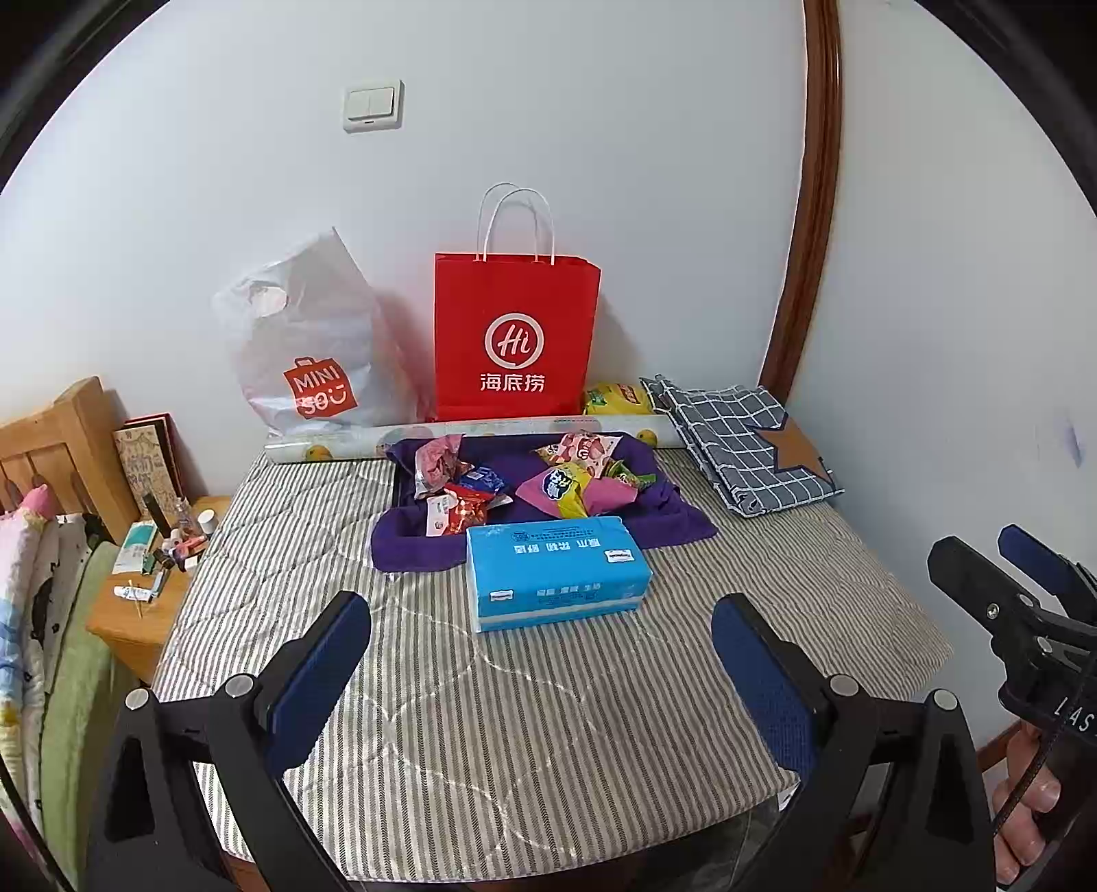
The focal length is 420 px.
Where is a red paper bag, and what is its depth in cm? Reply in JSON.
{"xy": [512, 317], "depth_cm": 56.2}
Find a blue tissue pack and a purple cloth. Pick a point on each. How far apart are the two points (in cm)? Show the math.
Blue tissue pack: pixel (550, 571), depth ~ 34.9 cm
Purple cloth: pixel (660, 519), depth ~ 45.6 cm
Offset across the image ~ 12.9 cm
Depth offset = 45.6 - 34.9 = 10.7 cm
Distance = sqrt(offset across the image**2 + depth offset**2) = sqrt(12.9**2 + 10.7**2) = 16.8 cm
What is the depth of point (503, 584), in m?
0.334
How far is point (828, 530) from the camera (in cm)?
52.3
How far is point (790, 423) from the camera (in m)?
0.685
